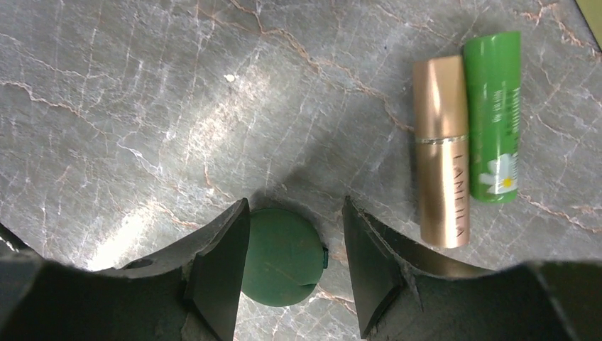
Closer to the jaws, the gold tube at (439, 87) or is it the green tube at (492, 51)? The gold tube.
